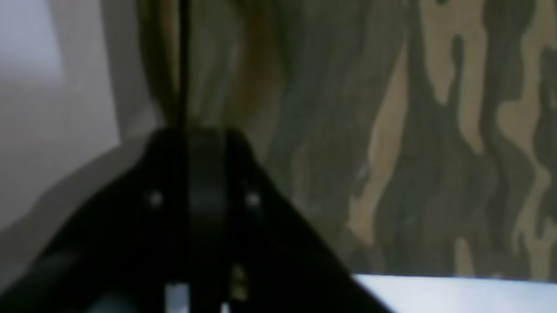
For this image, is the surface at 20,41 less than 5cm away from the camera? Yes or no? no
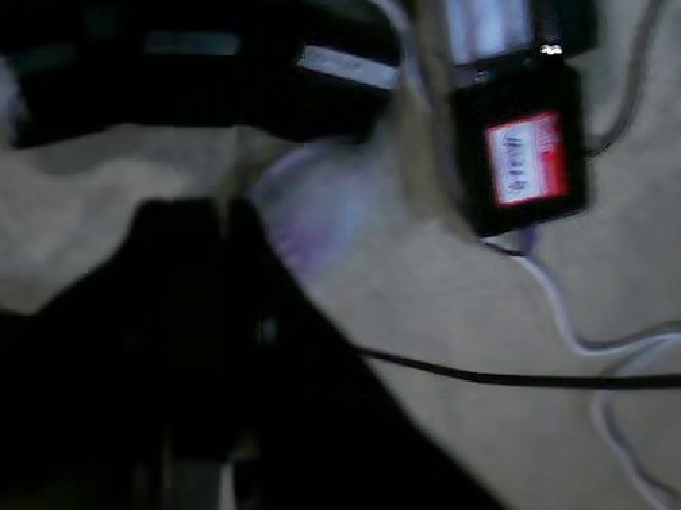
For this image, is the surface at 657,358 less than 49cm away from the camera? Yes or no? yes
